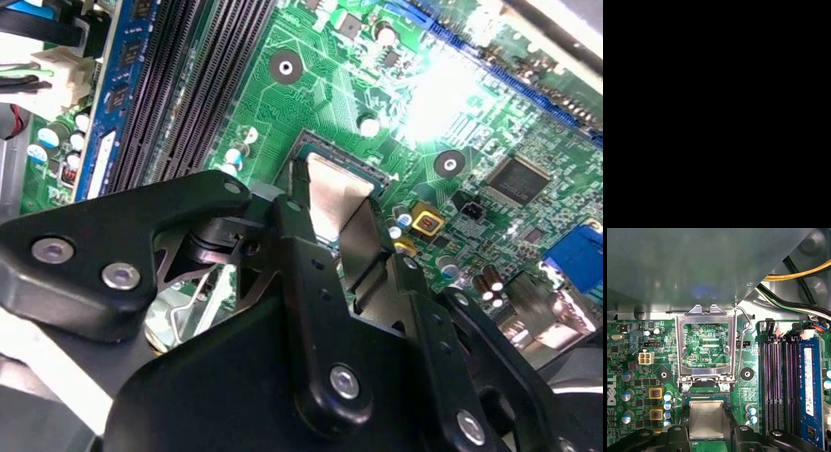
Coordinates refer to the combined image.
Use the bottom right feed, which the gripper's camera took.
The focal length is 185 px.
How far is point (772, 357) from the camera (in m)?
0.17
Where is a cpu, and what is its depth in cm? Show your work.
Position in the image: (707, 418)
Edges: (708, 400), (708, 438)
Span in the image = 438 - 400 = 38 px
Actual span ≈ 3.2 cm
Distance = focal length * actual span / span in the image = 185 * 3.2 / 38 = 15.6 cm
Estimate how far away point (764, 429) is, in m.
0.16
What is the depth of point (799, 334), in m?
0.15
